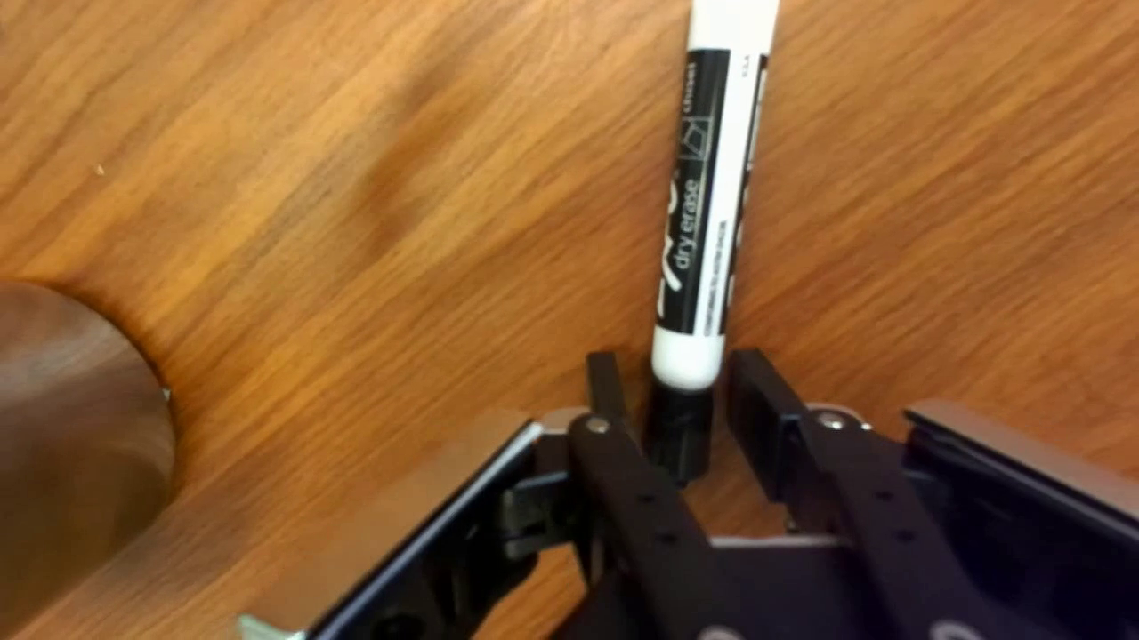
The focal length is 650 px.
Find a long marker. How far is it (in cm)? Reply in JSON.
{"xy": [709, 219], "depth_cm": 15.6}
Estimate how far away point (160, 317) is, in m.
0.190
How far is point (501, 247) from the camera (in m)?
0.175
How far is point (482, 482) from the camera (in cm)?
10.7
